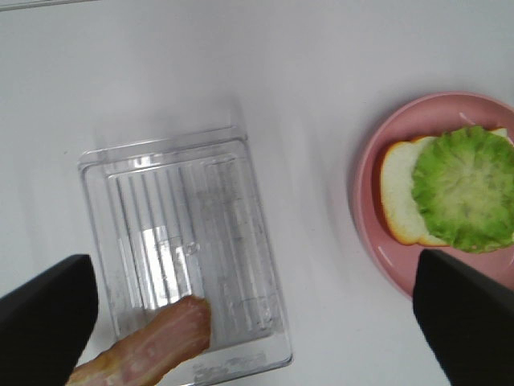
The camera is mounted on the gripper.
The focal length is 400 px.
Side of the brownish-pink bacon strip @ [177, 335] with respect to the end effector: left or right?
Left!
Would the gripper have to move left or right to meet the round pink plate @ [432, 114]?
I'd say right.
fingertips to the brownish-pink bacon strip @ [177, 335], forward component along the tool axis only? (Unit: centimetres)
Approx. 17.0 centimetres.
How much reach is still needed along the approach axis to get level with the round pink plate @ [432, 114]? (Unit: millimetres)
Approximately 274 millimetres.
